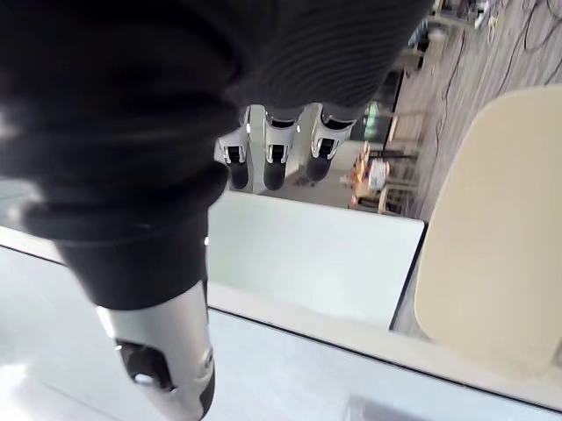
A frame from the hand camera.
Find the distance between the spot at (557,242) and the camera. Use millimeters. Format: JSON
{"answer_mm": 335}
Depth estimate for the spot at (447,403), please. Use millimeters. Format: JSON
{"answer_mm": 528}
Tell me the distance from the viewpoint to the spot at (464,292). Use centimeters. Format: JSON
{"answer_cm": 40.5}
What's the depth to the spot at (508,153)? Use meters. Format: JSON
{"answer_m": 0.352}
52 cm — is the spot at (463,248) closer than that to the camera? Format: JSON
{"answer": true}
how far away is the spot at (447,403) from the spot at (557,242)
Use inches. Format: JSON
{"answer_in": 15.3}
